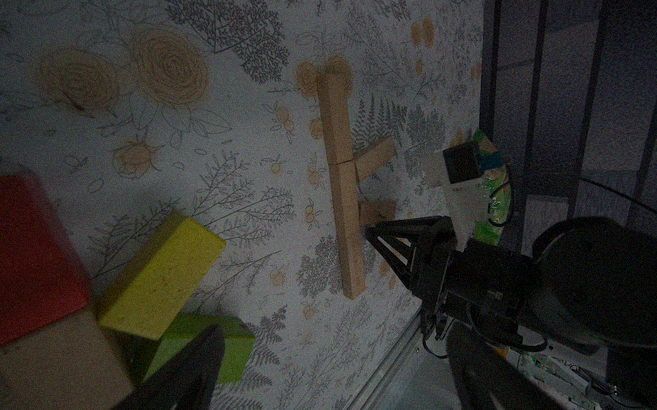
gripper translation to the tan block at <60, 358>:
11.8 cm left, 1.3 cm down, 0.2 cm back
